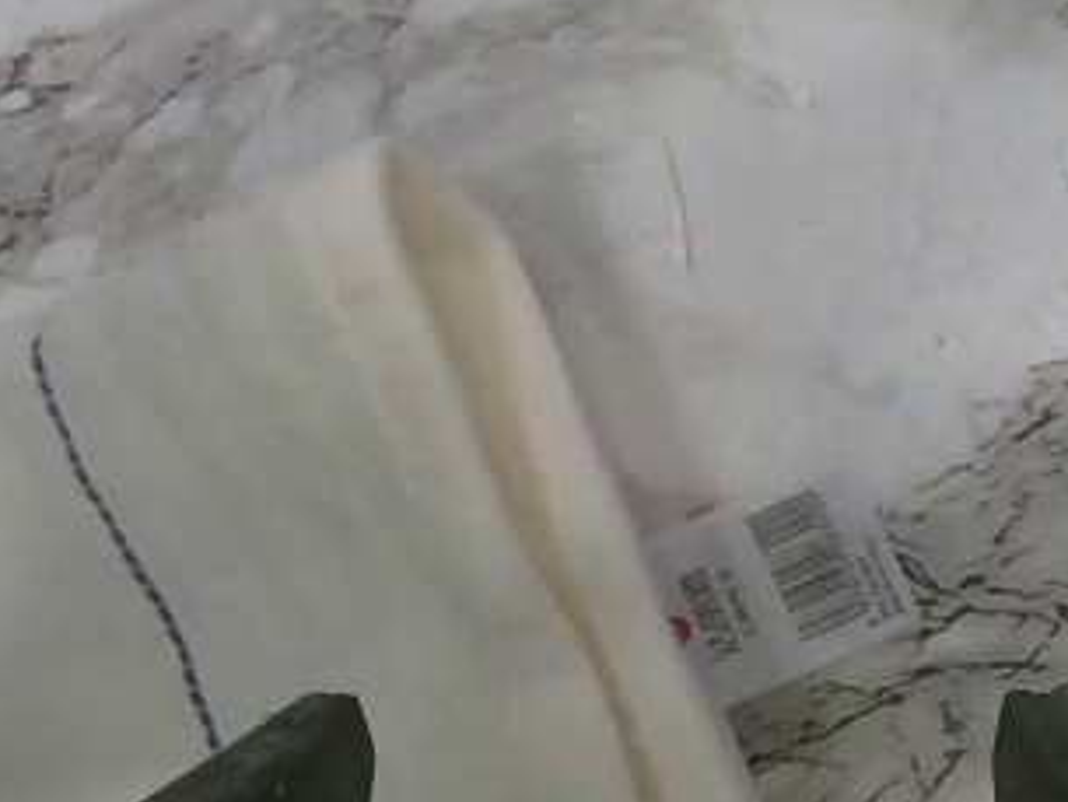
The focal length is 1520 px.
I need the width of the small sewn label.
3.9 cm
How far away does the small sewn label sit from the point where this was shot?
24.9 cm
